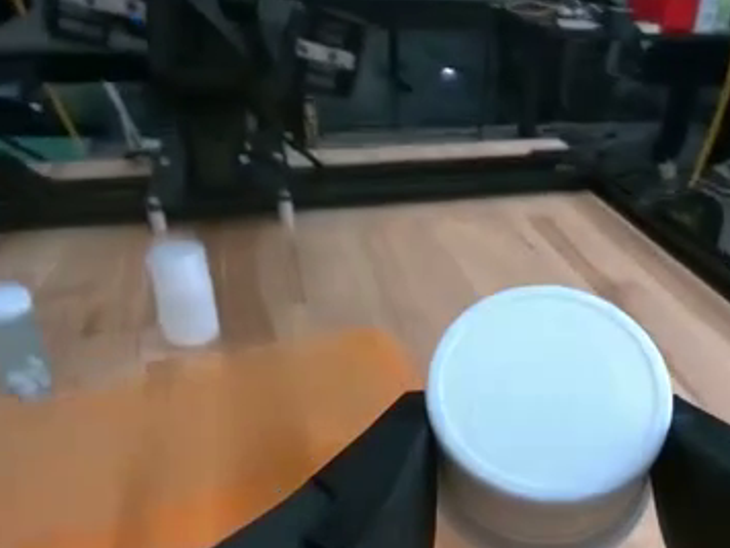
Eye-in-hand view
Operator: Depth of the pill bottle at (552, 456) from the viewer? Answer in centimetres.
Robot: 8.3
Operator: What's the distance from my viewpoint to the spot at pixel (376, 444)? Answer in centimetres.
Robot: 8.7
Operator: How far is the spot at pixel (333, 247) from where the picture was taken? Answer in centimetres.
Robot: 57.5
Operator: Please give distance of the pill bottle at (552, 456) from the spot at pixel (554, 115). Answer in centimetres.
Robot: 355.9
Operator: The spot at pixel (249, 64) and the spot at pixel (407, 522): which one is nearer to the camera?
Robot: spot at pixel (407, 522)
